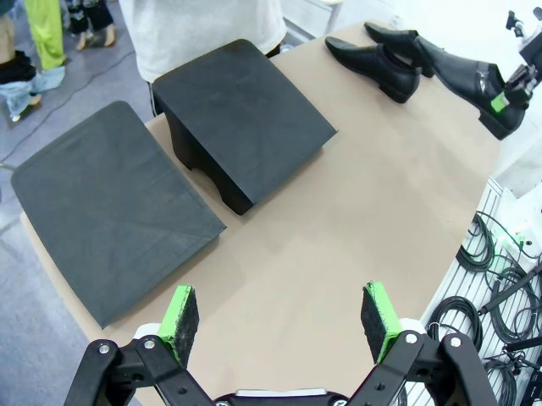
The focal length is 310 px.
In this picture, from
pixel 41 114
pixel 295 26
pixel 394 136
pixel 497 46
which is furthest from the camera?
pixel 295 26

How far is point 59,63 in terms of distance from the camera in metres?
1.738

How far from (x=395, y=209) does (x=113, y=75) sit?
79.34 inches

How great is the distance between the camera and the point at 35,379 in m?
0.923

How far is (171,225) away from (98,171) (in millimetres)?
125

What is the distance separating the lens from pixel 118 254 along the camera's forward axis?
1.138 ft

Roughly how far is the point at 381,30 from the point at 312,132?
555 millimetres

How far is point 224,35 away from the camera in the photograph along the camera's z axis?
1.861 ft

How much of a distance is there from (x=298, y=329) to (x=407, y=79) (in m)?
0.587

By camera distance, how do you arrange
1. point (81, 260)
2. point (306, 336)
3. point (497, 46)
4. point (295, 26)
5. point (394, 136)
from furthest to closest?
point (295, 26) → point (497, 46) → point (394, 136) → point (306, 336) → point (81, 260)

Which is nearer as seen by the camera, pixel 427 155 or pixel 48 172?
pixel 48 172

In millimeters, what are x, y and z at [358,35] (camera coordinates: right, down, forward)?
(268, -523, 805)

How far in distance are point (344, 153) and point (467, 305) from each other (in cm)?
48.6

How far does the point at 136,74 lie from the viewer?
179.8 centimetres

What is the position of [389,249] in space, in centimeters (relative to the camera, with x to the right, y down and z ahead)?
(20.5, 7.3, 49.9)

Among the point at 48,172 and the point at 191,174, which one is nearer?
the point at 48,172

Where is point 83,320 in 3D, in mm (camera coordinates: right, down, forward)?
(-271, 165, 364)

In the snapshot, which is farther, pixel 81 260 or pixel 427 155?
pixel 427 155

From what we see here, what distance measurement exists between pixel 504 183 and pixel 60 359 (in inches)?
109.70

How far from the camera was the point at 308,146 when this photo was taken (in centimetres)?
49.1

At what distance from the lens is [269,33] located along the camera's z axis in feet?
2.098

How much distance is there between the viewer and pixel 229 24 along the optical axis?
549 mm

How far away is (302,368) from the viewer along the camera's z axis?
39.2 cm
